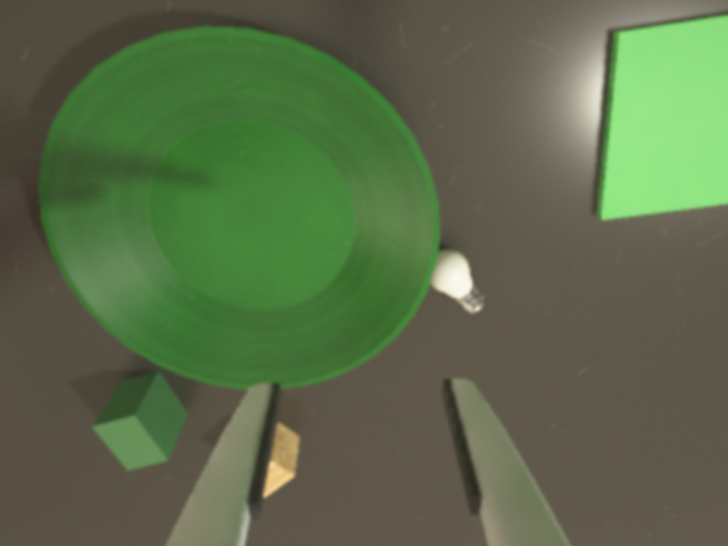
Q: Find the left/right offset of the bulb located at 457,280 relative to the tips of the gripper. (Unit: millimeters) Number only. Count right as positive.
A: +46
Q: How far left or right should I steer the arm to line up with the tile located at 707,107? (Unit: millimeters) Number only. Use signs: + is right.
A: +148
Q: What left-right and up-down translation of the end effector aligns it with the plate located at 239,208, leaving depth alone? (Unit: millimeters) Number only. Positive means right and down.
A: [-56, -6]
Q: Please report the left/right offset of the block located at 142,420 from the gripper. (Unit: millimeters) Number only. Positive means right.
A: -113
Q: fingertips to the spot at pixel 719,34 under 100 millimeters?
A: no
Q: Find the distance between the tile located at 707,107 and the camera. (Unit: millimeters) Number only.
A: 202
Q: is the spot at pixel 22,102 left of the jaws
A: yes
